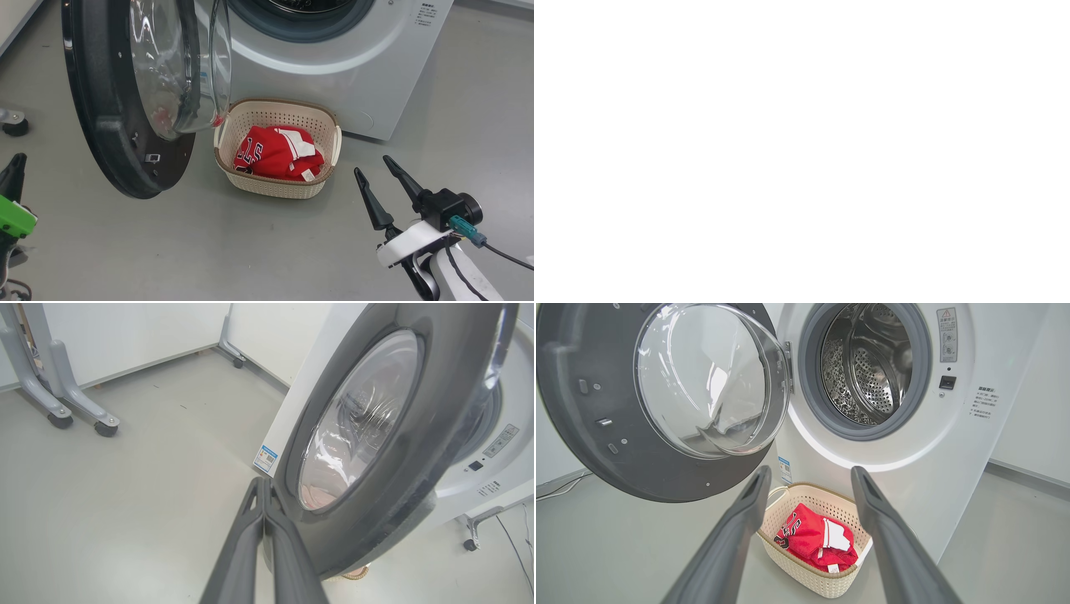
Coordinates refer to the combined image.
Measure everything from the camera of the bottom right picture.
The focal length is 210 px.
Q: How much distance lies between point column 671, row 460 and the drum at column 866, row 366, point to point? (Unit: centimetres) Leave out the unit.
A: 58.0
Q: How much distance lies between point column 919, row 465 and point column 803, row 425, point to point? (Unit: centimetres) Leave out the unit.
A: 31.6
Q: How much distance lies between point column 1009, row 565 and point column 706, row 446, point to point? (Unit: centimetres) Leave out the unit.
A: 74.0
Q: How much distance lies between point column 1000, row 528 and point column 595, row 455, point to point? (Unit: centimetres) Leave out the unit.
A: 91.6
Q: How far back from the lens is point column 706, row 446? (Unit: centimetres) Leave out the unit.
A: 33.0
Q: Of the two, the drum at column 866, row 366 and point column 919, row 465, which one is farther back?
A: drum at column 866, row 366
